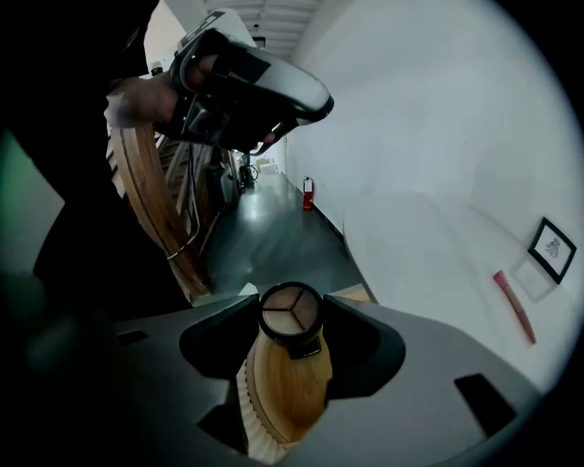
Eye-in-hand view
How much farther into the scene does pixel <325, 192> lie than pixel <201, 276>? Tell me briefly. I'd say 659 millimetres.
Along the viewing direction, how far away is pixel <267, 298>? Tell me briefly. It's about 90 millimetres away.
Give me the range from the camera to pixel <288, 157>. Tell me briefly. About 2932 millimetres.
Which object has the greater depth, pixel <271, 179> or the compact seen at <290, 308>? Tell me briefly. Pixel <271, 179> sits farther back.
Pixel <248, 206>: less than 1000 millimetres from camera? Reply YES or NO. NO
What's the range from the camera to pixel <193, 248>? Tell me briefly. About 809 millimetres.
